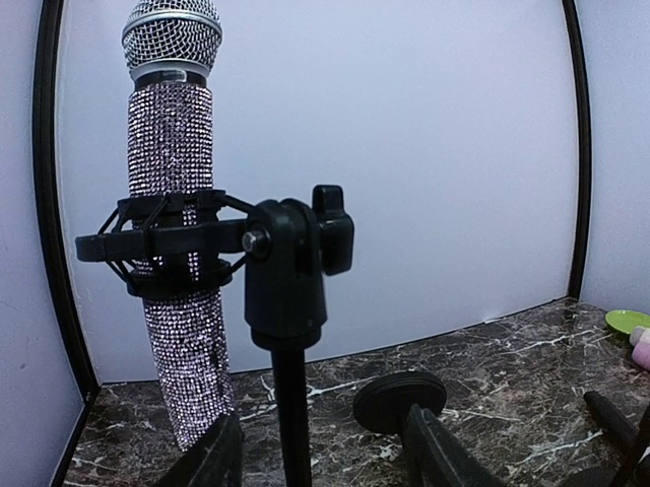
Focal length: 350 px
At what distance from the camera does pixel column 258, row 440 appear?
Close to 389 millimetres.

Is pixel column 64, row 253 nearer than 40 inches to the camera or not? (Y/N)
Y

